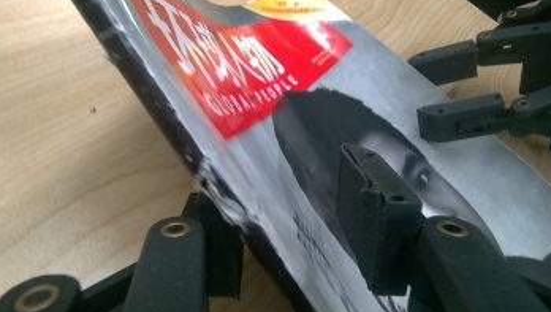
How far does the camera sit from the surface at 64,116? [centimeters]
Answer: 13.5 cm
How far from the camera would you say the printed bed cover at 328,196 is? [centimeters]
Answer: not in frame
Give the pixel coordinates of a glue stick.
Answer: glue stick not visible
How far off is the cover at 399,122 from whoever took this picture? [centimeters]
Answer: 19.7 cm
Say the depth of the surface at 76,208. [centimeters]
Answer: 11.9 cm
